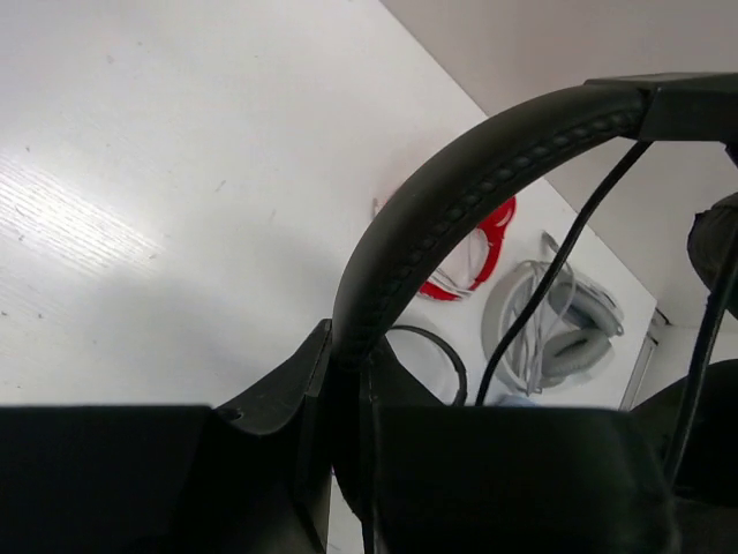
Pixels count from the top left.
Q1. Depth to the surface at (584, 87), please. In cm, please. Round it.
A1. 9cm

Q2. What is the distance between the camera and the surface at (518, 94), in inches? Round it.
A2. 24in

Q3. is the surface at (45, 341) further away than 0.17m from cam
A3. yes

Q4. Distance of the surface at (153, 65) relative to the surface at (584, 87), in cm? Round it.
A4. 48cm

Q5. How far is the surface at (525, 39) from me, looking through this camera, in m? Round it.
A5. 0.52m

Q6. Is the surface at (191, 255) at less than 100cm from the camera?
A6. yes

